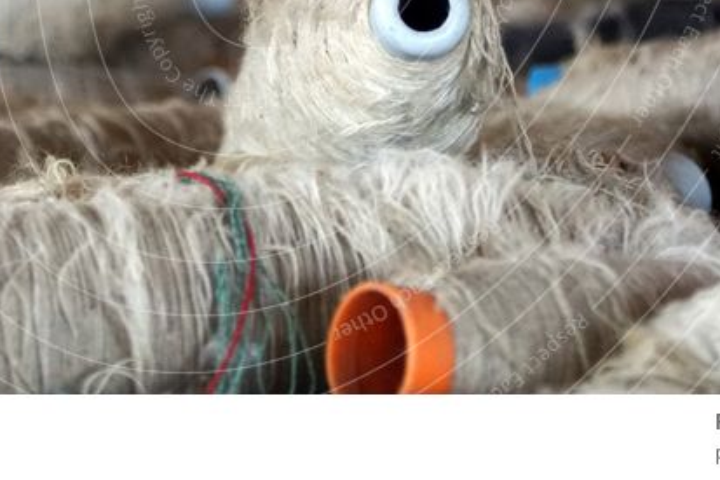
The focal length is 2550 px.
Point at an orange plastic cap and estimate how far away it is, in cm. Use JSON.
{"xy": [389, 342], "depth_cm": 68.2}
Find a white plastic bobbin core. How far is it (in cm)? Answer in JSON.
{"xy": [421, 13], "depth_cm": 70.9}
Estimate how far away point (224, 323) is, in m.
0.68
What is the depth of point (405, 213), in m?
0.70
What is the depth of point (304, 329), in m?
0.69
